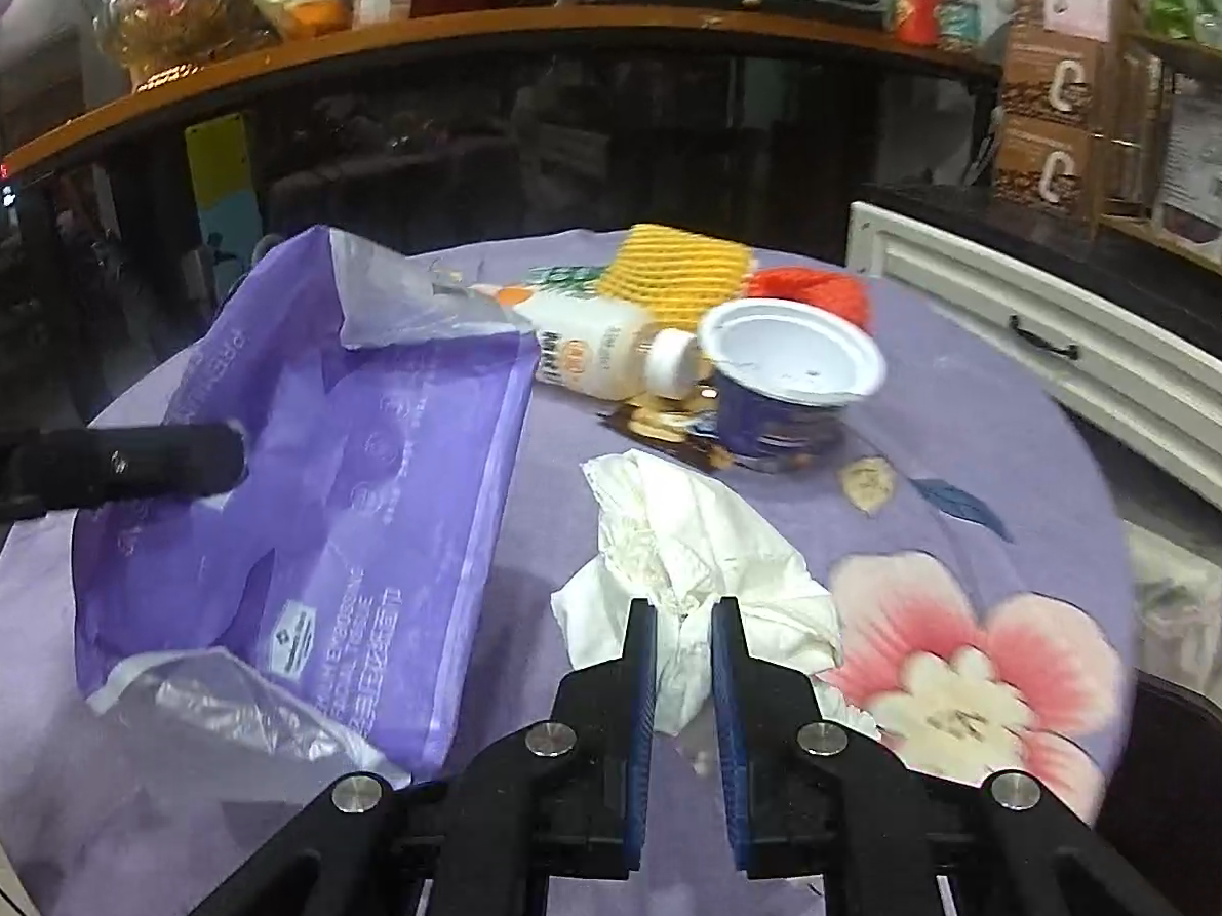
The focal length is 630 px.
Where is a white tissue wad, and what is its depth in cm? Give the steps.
Position in the image: (682, 543)
Opposite edges: (561, 627), (780, 534)
Apparent span = √((780 − 561)² + (627 − 534)²) = 238 px
Actual span ≈ 5.4 cm
Distance = focal length × actual span / apparent span = 630 × 5.4 / 238 = 14.3 cm
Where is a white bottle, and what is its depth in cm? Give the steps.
Position in the image: (608, 349)
Opposite edges: (595, 396), (614, 298)
Apparent span = √((614 − 595)² + (396 − 298)²) = 100 px
Actual span ≈ 5.9 cm
Distance = focal length × actual span / apparent span = 630 × 5.9 / 100 = 37.2 cm
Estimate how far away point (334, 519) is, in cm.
16.0
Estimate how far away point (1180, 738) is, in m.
0.36
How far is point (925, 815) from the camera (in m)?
0.06
